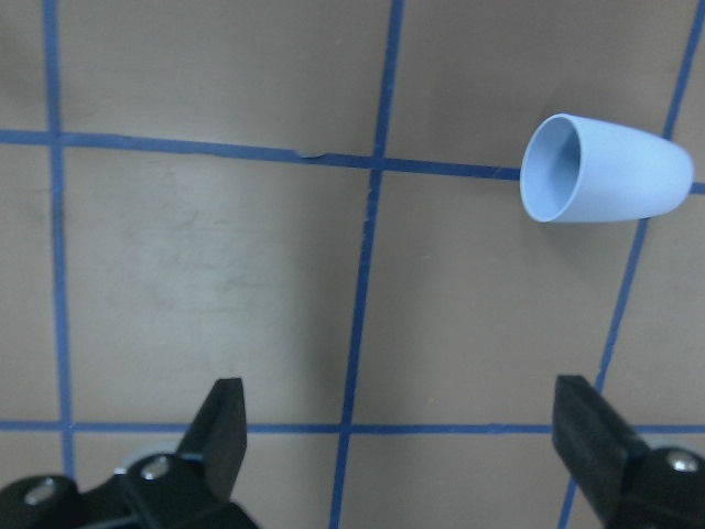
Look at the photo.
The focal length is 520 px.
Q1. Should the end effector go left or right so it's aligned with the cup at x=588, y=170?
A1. right

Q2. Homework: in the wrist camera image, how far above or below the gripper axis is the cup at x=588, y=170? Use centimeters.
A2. up: 6.0 cm

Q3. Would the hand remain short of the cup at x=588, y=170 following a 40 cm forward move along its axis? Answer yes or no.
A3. no

